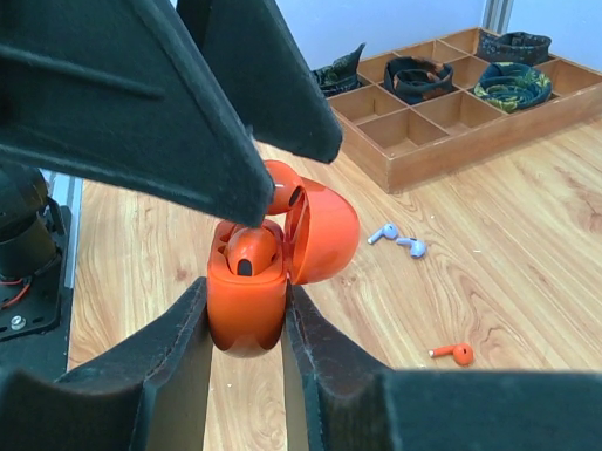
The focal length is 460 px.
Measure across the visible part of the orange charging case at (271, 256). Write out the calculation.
Real size ≈ 4.7 cm
Edge pixels: (210, 325), (332, 189)
Size in pixels = sqrt((332 - 210)^2 + (325 - 189)^2) = 183 px
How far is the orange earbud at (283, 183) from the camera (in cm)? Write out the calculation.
Real size ≈ 1.3 cm
Edge pixels: (283, 163), (285, 211)
Size in pixels = sqrt((285 - 283)^2 + (211 - 163)^2) = 48 px
Depth = focal length * real size / size in pixels = 460 * 1.3 / 48 = 12.5 cm
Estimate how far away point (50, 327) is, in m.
0.441
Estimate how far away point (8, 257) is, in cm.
45.8
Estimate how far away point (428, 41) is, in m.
0.738
